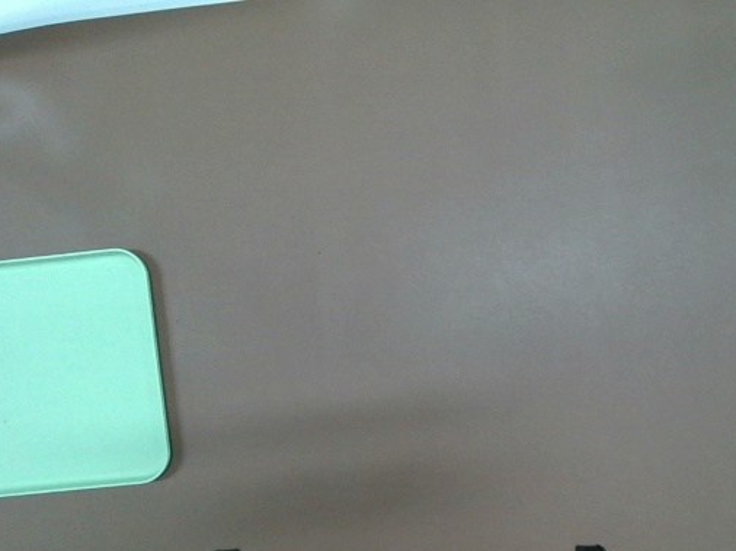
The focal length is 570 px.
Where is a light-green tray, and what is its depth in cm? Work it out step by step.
Position in the image: (70, 378)
Edge pixels: (53, 256), (75, 489)
Size in pixels = √((75 - 53)² + (489 - 256)²) = 234 px
Real size ≈ 26.7 cm
Depth = focal length · real size / size in pixels = 570 · 26.7 / 234 = 65.0 cm
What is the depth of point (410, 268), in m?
0.624
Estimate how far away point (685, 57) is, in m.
0.607
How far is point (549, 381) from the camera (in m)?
0.625
